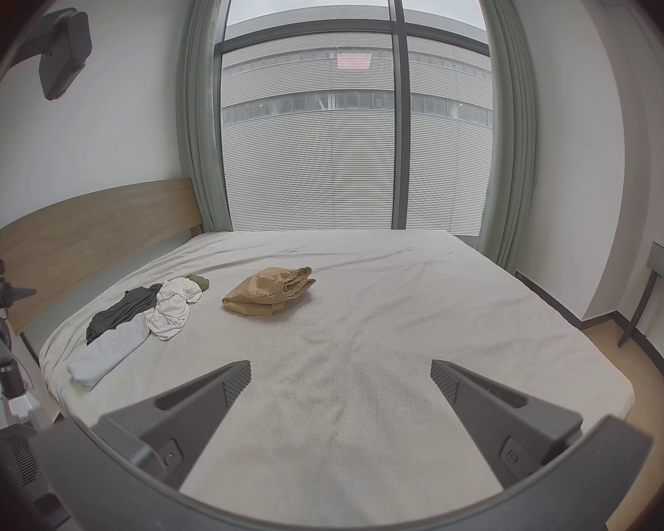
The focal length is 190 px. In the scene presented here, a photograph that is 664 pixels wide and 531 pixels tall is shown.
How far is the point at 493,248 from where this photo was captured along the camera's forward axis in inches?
48.90

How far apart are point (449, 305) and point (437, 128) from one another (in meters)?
1.304

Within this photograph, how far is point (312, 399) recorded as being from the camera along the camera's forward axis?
1.011ft

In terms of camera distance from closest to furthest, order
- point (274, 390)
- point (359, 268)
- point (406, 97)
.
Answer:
1. point (274, 390)
2. point (359, 268)
3. point (406, 97)

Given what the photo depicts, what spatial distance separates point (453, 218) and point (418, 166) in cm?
49.1

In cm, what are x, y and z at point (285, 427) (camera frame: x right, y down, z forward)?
(-7.9, 26.6, 26.0)

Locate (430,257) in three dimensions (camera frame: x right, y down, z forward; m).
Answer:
(0.470, -0.038, 0.869)

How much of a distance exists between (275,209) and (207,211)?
565 millimetres

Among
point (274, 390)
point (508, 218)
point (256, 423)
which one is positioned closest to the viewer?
point (256, 423)

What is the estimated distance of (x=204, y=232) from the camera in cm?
148.9

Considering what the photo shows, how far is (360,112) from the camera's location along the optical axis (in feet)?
3.882

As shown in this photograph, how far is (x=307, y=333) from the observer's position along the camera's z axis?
1.535ft

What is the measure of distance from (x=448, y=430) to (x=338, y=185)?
1.472 metres

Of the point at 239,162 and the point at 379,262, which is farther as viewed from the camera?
the point at 239,162

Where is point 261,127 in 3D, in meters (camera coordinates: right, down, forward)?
(-0.546, -1.046, 1.257)

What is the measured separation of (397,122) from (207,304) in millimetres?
1538

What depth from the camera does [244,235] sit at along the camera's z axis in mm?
1333

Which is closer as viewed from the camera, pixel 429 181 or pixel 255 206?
pixel 429 181

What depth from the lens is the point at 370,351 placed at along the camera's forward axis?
40.1 cm

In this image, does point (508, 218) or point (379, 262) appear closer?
point (379, 262)

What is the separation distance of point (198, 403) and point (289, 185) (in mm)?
1545

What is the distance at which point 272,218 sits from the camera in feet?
4.994

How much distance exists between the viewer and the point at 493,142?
998 mm
